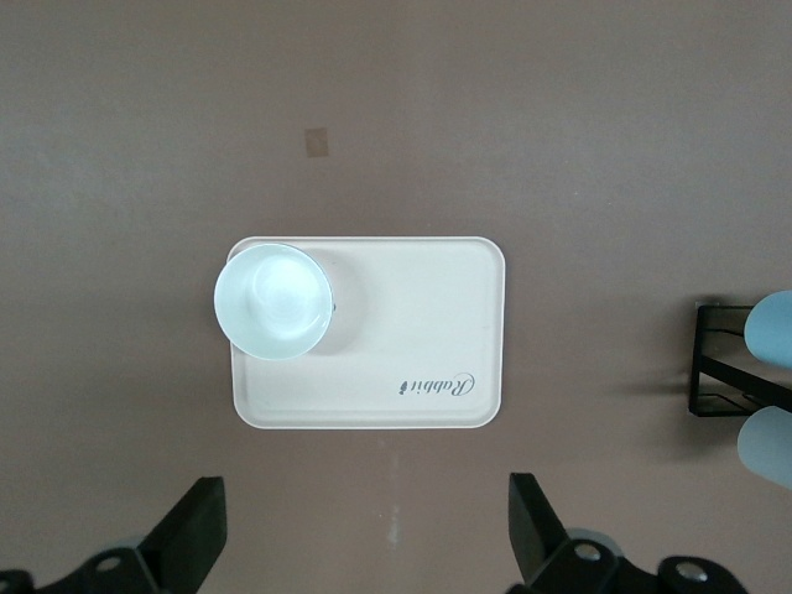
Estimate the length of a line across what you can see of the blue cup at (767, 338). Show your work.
Real span ≈ 6.6 cm
Edges: (767, 296), (767, 363)
Apparent span = 363 - 296 = 67 px
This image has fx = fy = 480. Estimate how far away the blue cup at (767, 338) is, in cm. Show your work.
Depth = focal length × real span / apparent span = 480 × 6.6 / 67 = 47.3 cm
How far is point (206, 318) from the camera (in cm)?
54.6
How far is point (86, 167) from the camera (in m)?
0.52
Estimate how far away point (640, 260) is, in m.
0.54
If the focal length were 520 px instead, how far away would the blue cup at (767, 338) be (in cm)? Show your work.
Depth = focal length × real span / apparent span = 520 × 6.6 / 67 = 51.2 cm
